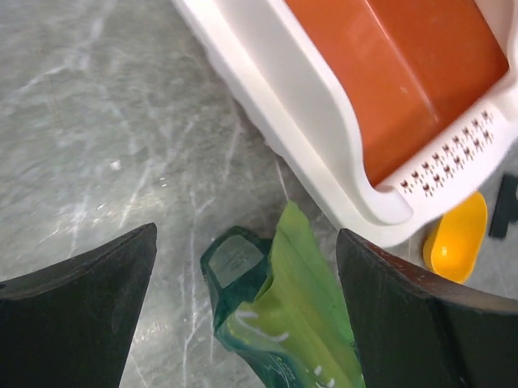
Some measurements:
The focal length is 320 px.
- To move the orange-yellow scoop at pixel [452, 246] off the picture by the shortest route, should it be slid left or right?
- Right.
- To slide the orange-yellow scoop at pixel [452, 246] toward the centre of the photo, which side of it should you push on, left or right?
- Right.
